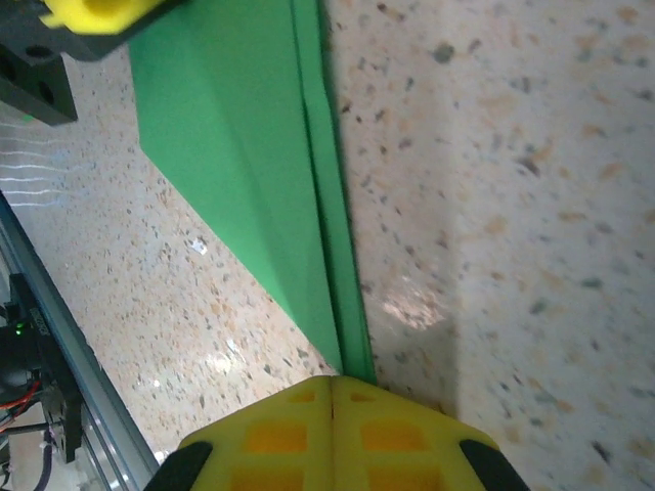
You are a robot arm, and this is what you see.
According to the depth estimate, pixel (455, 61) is 7 cm from the camera.
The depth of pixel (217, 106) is 11 cm.
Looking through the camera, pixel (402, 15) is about 7 cm away.
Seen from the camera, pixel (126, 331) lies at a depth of 20 cm.
